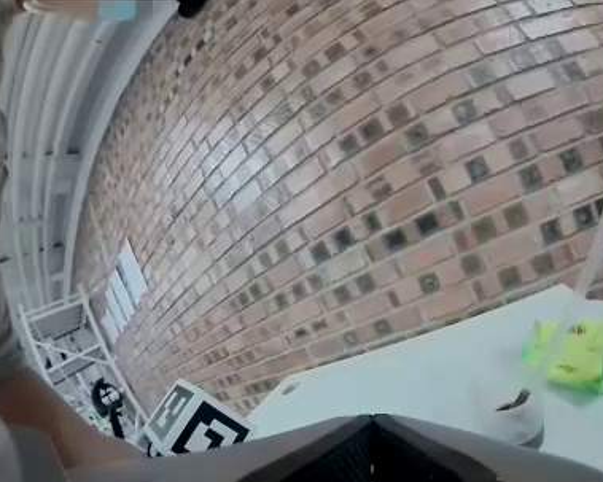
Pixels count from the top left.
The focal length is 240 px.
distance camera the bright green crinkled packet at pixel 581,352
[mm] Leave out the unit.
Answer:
118
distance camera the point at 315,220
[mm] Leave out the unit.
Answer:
603
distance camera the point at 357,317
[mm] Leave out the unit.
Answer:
565
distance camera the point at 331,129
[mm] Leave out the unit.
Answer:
563
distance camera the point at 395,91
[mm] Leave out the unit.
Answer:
477
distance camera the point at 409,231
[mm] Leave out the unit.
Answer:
481
